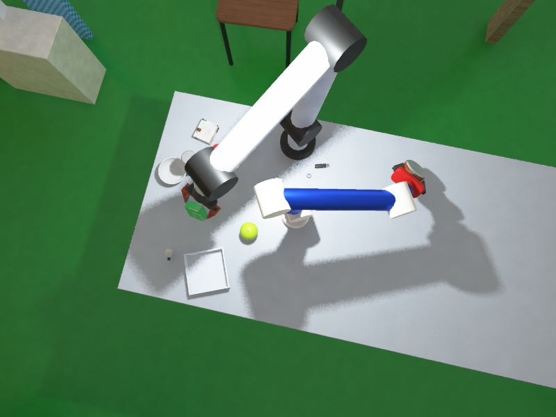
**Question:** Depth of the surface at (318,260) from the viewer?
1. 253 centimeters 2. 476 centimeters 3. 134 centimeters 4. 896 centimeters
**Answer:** 3.

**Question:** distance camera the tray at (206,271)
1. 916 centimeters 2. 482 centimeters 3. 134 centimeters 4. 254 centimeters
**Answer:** 3.

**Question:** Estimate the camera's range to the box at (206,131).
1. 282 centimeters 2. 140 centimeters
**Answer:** 2.

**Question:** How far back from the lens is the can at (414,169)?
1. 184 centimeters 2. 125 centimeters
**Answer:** 2.

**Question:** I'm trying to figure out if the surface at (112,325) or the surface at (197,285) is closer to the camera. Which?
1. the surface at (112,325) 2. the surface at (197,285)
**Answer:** 2.

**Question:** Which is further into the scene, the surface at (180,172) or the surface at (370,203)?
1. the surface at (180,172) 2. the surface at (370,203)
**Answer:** 1.

